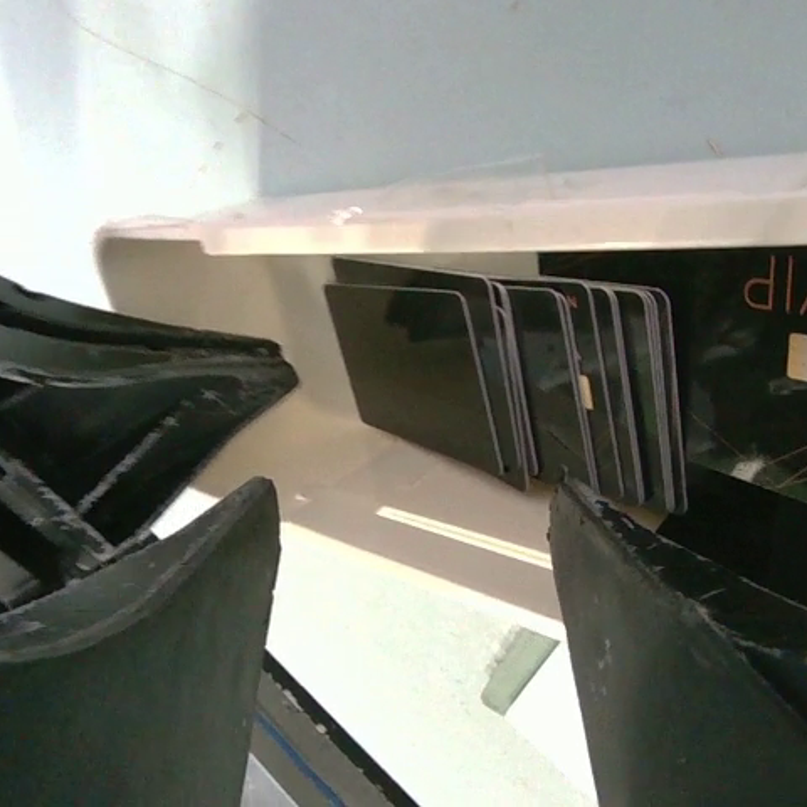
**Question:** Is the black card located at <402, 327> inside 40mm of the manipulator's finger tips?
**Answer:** No

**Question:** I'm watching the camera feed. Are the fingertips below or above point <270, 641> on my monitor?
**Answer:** Above

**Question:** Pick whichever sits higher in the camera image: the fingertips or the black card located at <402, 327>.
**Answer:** The black card located at <402, 327>

